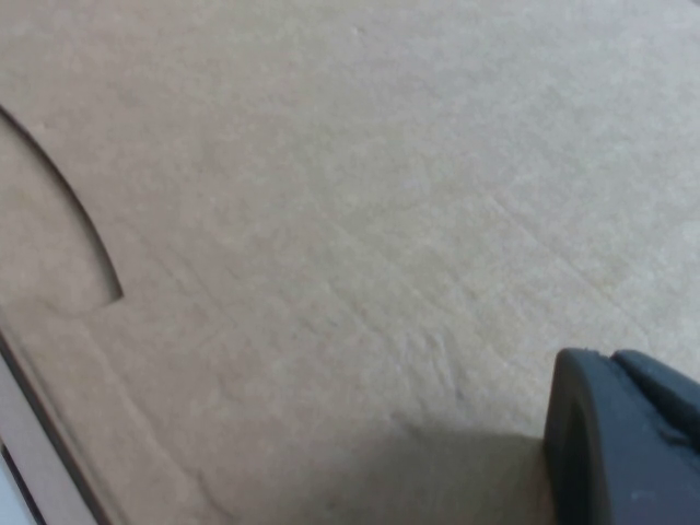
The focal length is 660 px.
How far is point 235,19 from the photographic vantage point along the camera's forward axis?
186 millimetres
